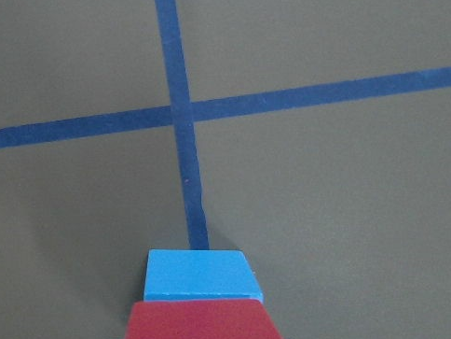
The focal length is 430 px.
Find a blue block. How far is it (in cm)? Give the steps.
Position in the image: (179, 275)
Edge pixels: (146, 274), (254, 275)
Apparent span = √((254 − 146)² + (275 − 274)²) = 108 px
Actual span ≈ 4.7 cm
Depth = focal length × actual span / apparent span = 430 × 4.7 / 108 = 18.7 cm
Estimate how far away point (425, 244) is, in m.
0.222
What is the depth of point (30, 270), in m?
0.220
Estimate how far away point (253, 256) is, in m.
0.221
